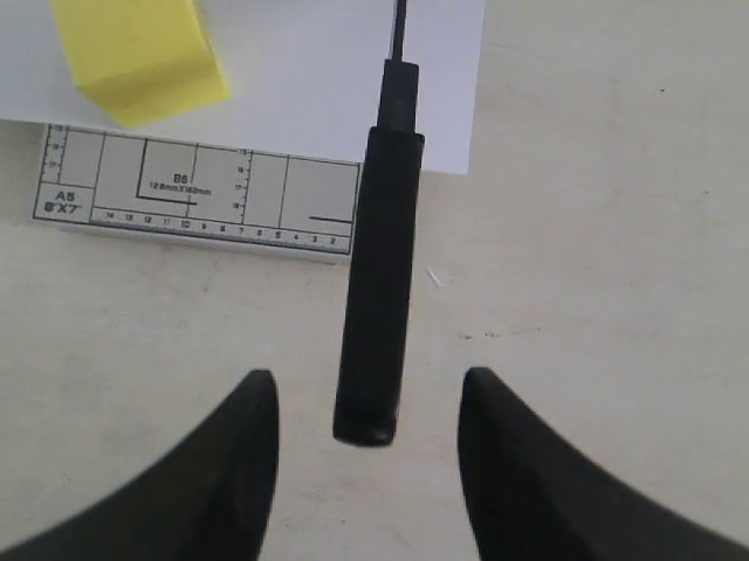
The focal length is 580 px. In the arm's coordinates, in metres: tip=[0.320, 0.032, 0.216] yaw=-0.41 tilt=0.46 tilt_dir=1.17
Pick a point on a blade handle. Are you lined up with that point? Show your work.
Blade handle: at (382, 293)
Going straight down, the gripper lands at: (367, 384)
Gap right in the image ≈ 0.004 m
Gap up in the image ≈ 0.026 m
Image right, in the arm's axes = (cos(yaw), sin(yaw)) = (cos(-0.41), sin(-0.41)) = (0.917, -0.399)
Image up, in the arm's axes = (-sin(yaw), cos(yaw)) = (0.399, 0.917)
Move = gap right * image right + gap up * image up = 0.004 * (0.917, -0.399) + 0.026 * (0.399, 0.917) = (0.014, 0.022) m
Goal = tip + move = (0.320, 0.032) + (0.014, 0.022) = (0.334, 0.054) m
Length of the move = sqrt(0.014^2 + 0.022^2) = 0.026 m
Lined up (within 0.02 m)? 0.026 >= 0.02, so no
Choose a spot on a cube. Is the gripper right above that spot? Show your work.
Cube: at (142, 52)
Going straight down, the gripper lands at: (367, 384)
Gap right in the image ≈ -0.104 m
Gap up in the image ≈ 0.136 m
Image right, in the arm's axes = (cos(yaw), sin(yaw)) = (cos(-0.41), sin(-0.41)) = (0.917, -0.399)
Image up, in the arm's axes = (-sin(yaw), cos(yaw)) = (0.399, 0.917)
Move = gap right * image right + gap up * image up = -0.104 * (0.917, -0.399) + 0.136 * (0.399, 0.917) = (-0.041, 0.166) m
Goal = tip + move = (0.320, 0.032) + (-0.041, 0.166) = (0.279, 0.198) m
Length of the move = sqrt((-0.041)^2 + 0.166^2) = 0.171 m
Lined up (within 0.02 m)? 0.171 >= 0.02, so no
